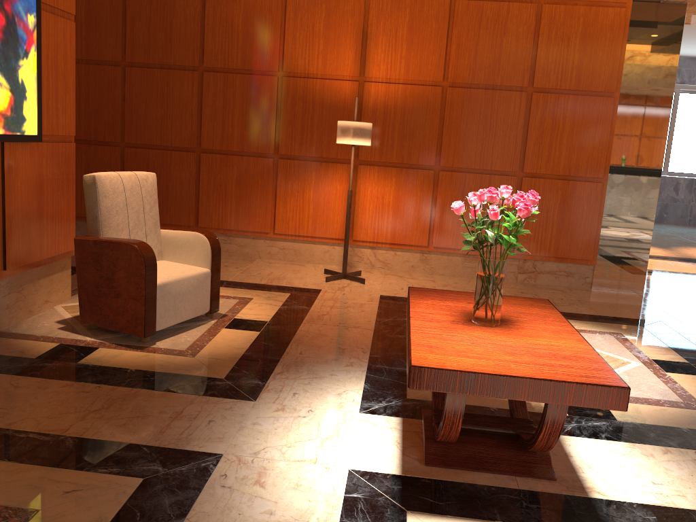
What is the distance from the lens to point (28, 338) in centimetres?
351

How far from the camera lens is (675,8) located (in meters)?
5.50

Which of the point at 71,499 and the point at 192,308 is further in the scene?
the point at 192,308

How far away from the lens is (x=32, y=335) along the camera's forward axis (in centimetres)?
357

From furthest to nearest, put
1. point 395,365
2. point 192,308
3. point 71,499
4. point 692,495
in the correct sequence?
point 192,308
point 395,365
point 692,495
point 71,499

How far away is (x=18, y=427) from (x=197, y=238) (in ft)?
5.82

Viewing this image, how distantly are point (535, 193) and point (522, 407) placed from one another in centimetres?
103

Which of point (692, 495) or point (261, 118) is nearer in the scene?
point (692, 495)

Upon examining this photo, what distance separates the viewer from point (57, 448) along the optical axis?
2.36 metres

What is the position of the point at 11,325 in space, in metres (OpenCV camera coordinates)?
(-2.07, 0.54, 3.70)

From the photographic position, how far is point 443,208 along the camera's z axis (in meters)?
5.94

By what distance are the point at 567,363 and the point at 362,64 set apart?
4.29 metres

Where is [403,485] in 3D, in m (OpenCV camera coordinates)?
(0.21, 0.94, 2.27)

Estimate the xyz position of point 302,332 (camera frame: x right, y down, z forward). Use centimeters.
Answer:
(-30, 63, 399)

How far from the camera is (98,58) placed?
604 cm

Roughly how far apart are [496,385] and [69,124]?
11.1 ft

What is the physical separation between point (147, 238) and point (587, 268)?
417cm

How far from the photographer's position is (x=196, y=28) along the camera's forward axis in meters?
5.91

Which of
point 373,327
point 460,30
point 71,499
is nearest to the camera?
point 71,499

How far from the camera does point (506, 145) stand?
5.79 metres

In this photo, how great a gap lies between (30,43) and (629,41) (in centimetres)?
496

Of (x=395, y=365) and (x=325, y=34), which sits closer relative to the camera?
(x=395, y=365)

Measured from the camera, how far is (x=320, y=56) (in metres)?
5.83
